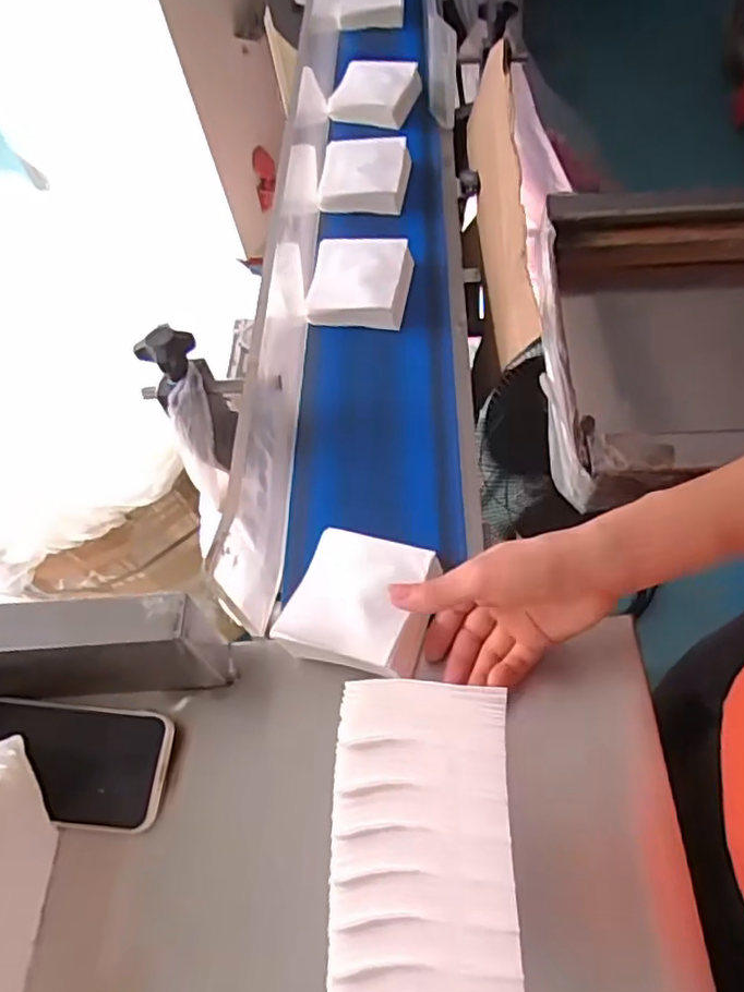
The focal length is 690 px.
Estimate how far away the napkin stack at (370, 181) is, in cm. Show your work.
Endpoints: (320, 176), (409, 176)
Actual size ≈ 10.0 cm
Size in the image = 409 - 320 = 89 px
Depth = focal length · actual size / size in the image = 690 · 10.0 / 89 = 77.5 cm
